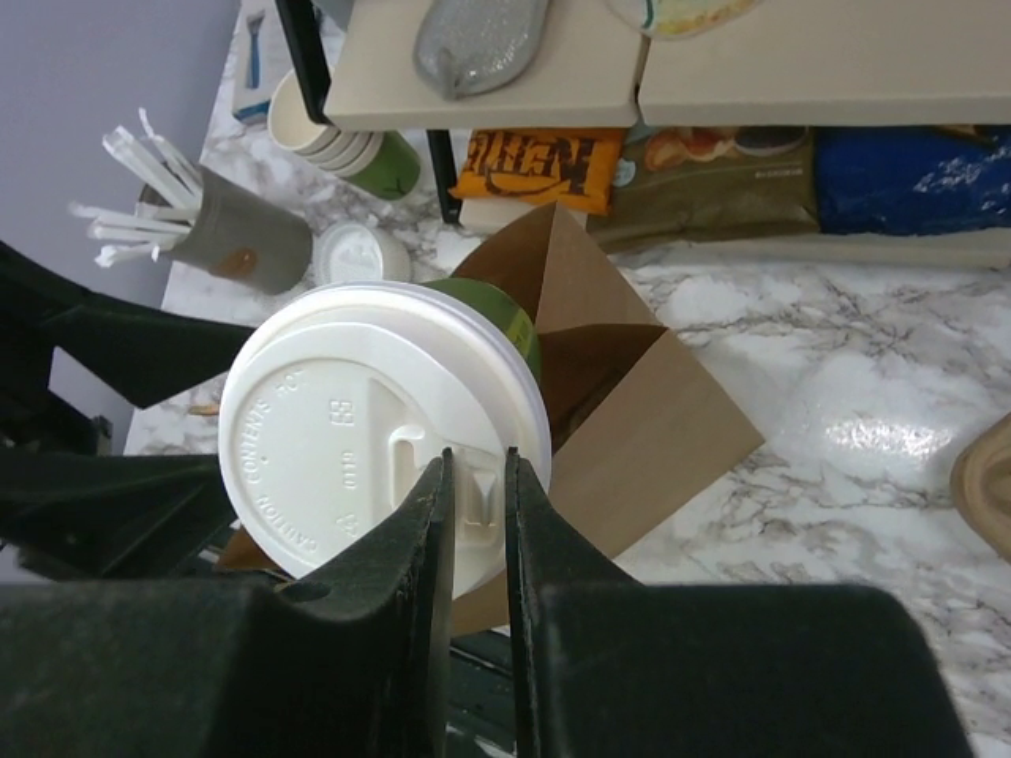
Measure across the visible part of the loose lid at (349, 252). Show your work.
Real span ≈ 10.0 cm
Edge pixels: (312, 254), (406, 250)
Span in pixels = sqrt((406 - 312)^2 + (254 - 250)^2) = 94 px
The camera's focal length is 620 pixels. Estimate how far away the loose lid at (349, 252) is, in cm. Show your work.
Distance from the camera = focal length * real span / span in pixels = 620 * 10.0 / 94 = 66.0 cm
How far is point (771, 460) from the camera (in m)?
0.502
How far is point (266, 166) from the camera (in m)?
0.806
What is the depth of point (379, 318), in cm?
14.3
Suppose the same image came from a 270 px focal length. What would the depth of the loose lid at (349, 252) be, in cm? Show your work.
Distance from the camera = focal length * real span / span in pixels = 270 * 10.0 / 94 = 28.7 cm
